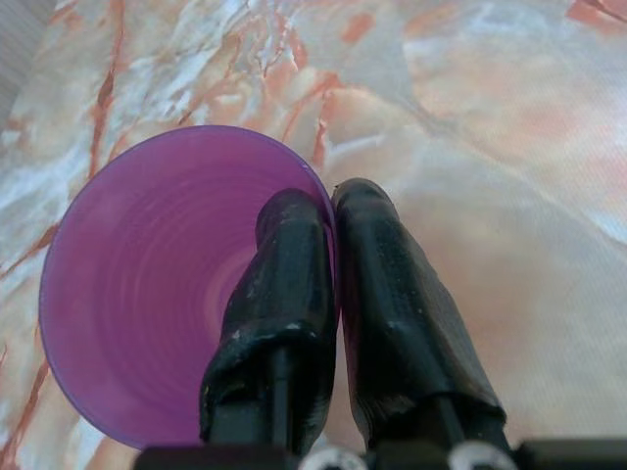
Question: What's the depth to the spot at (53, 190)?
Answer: I'd say 11.0 in.

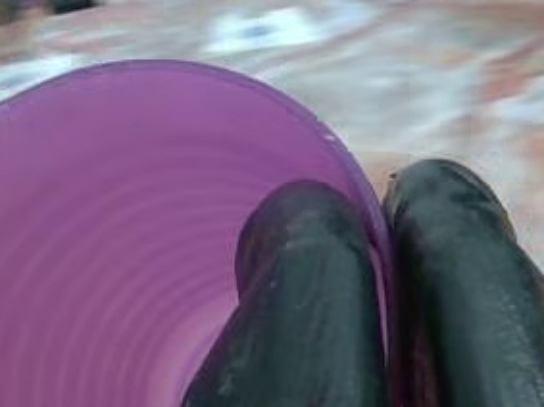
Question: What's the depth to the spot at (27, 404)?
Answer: I'd say 4.9 in.

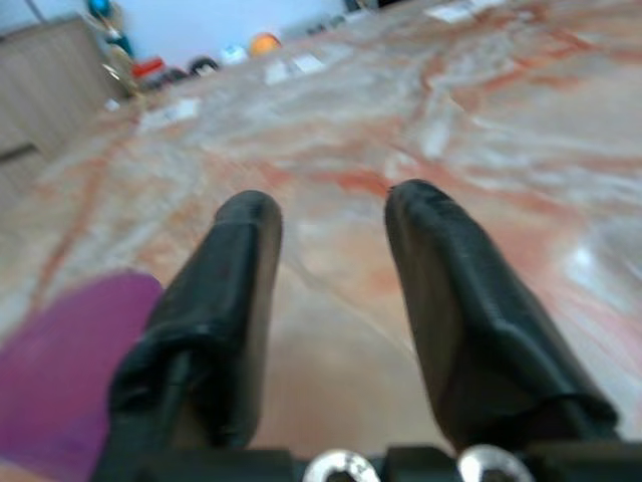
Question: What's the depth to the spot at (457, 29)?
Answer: I'd say 20.7 in.

